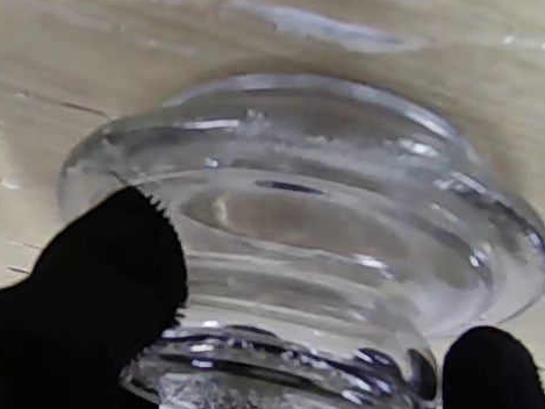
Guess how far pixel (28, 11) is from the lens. 4.4 inches
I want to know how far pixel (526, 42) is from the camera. 4.0 inches
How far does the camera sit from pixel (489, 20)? 3.9 inches
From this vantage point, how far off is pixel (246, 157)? 4.1 inches
